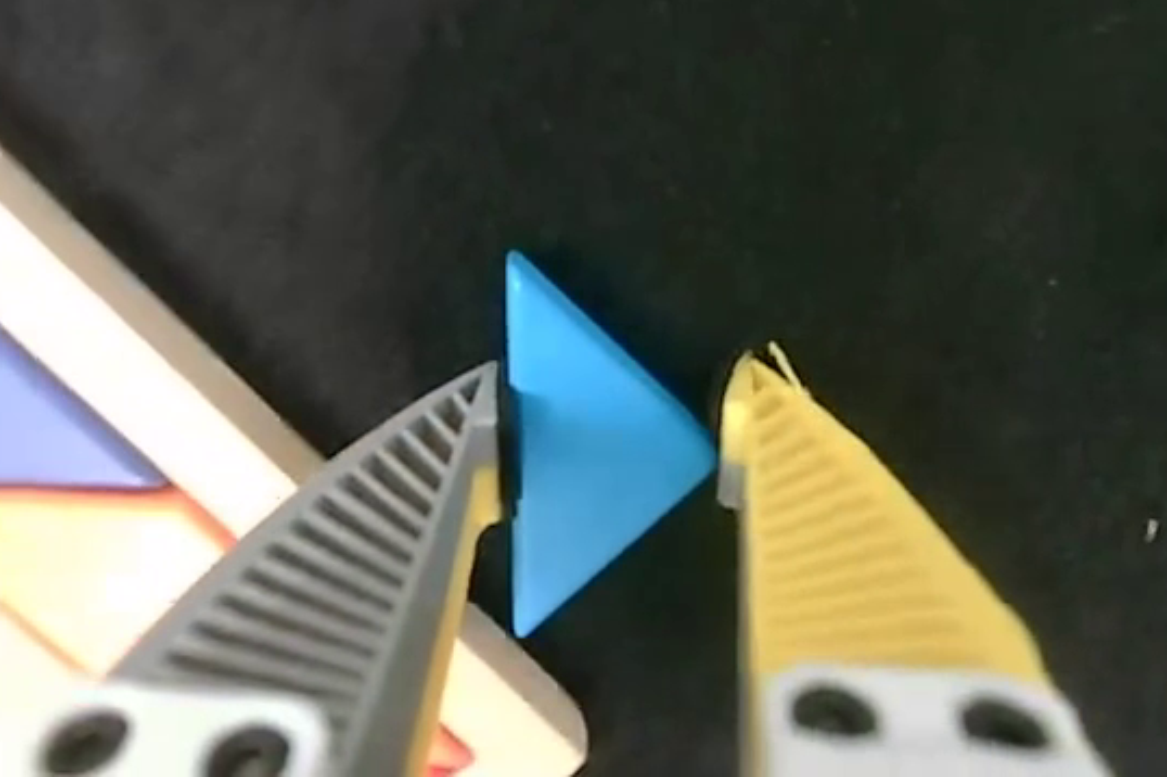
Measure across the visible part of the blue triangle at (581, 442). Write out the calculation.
Physical size ~ 2.2 cm
Edges: (512, 445), (710, 437)
Apparent size = sqrt((710 - 512)**2 + (445 - 437)**2) = 198 px
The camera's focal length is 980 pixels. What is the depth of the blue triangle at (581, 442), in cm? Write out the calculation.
Depth = focal length * physical size / apparent size = 980 * 2.2 / 198 = 10.9 cm
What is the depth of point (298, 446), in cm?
11.3
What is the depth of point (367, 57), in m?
0.100
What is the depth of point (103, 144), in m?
0.102
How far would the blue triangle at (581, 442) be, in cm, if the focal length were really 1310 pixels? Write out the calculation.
Depth = focal length * physical size / apparent size = 1310 * 2.2 / 198 = 14.6 cm
